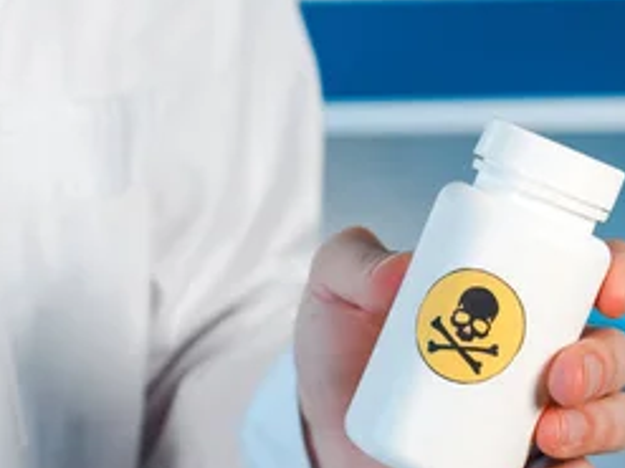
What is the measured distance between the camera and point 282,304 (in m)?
1.01

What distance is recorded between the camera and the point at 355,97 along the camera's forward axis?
1824 millimetres

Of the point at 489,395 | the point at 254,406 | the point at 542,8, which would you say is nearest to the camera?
the point at 489,395

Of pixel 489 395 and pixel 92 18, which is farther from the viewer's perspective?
pixel 92 18

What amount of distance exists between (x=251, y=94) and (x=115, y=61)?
0.09 m

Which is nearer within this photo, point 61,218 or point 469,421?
point 469,421

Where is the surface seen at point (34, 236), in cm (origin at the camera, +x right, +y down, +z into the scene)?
(-15, 0, 96)

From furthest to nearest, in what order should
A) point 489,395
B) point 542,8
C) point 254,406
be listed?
point 542,8
point 254,406
point 489,395

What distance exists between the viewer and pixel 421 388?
2.22 ft

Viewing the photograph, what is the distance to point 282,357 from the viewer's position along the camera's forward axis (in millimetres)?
879

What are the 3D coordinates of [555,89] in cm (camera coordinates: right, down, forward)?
(24, -14, 181)

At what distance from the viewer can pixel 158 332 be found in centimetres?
103

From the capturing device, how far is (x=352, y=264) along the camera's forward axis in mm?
755

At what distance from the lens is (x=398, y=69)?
1.82m

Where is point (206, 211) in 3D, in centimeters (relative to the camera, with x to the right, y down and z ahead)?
(-6, -1, 102)

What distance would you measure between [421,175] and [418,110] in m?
0.38

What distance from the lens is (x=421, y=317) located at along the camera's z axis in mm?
677

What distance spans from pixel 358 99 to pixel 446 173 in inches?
14.9

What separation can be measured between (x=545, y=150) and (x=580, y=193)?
0.07 ft

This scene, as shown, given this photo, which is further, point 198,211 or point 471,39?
point 471,39

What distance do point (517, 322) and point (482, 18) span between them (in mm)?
1165

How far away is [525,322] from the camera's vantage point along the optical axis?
0.67 meters

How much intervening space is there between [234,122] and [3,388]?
207mm
